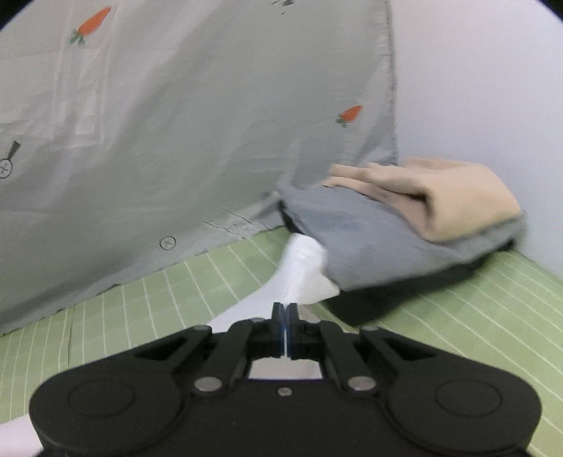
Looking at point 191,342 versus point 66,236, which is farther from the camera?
point 66,236

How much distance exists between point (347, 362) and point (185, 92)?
35.8cm

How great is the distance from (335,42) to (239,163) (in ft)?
0.912

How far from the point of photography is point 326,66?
1.215ft

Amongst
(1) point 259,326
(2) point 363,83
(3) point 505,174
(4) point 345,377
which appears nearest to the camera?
(4) point 345,377

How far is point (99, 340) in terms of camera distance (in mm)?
249

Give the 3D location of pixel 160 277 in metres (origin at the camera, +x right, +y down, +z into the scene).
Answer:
(-0.186, 0.050, 0.351)

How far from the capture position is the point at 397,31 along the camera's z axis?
0.352 metres

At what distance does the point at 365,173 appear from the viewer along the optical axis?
0.304 m

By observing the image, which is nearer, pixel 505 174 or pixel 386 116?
pixel 505 174

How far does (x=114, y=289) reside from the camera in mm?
331

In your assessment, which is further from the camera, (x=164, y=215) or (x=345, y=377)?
(x=164, y=215)

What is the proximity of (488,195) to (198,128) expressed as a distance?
0.380 metres

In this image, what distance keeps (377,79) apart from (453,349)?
478 mm

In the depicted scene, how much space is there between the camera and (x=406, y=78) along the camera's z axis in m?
0.398

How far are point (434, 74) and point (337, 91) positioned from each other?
19.0 centimetres

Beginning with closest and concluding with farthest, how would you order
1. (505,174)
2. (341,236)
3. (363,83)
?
(341,236) → (505,174) → (363,83)

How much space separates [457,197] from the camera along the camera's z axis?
21.4 cm

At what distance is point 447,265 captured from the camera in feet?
0.751

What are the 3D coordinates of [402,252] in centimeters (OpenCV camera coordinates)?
(10.3, 0.8, 22.0)

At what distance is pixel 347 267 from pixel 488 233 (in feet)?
0.614

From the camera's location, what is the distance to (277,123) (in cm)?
38.7

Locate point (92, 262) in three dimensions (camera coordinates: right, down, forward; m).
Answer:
(-0.294, 0.028, 0.315)
